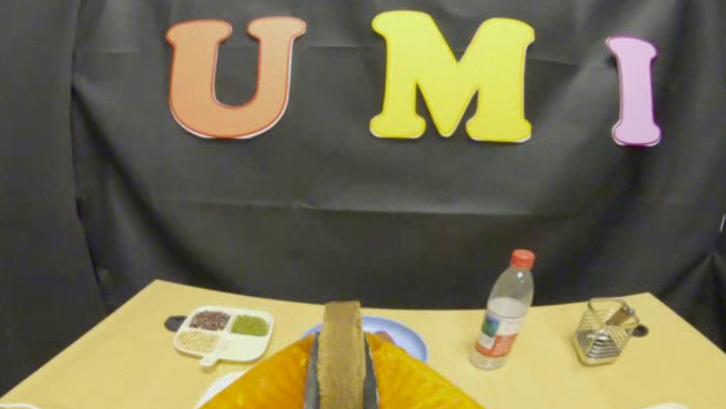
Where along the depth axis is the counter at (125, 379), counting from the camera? roughly 39.3 centimetres
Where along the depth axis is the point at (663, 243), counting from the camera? roughly 79.3 centimetres
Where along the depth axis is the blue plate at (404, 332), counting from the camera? roughly 60.0 centimetres
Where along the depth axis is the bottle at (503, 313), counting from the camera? roughly 48.2 centimetres
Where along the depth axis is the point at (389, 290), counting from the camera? roughly 84.0 centimetres
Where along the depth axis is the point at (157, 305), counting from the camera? roughly 63.7 centimetres
